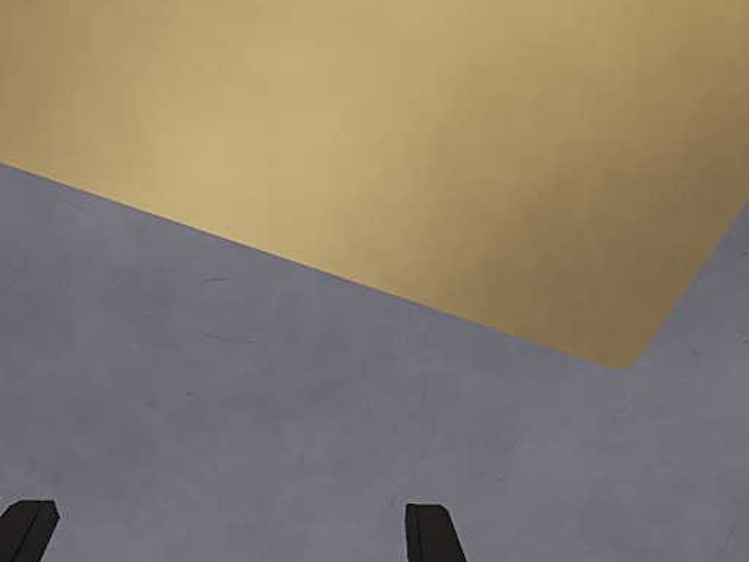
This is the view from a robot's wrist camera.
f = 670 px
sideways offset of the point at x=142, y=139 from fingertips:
Left 106 millimeters.
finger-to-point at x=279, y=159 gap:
325 millimeters.
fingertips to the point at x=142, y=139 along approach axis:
324 millimeters.
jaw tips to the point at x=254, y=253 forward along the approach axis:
318 millimeters.
